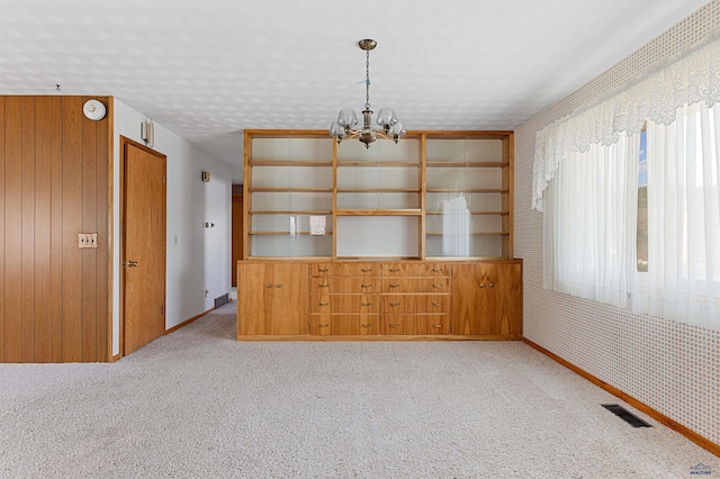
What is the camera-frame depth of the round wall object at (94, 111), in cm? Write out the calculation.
Edges: (82, 110), (106, 110)
Real size parallel to the image plane ~ 22.0 cm
Size in pixels = 106 - 82 = 24 px
Focal length ~ 420 px
Distance = focal length * real size / size in pixels = 420 * 22.0 / 24 = 385.0 cm
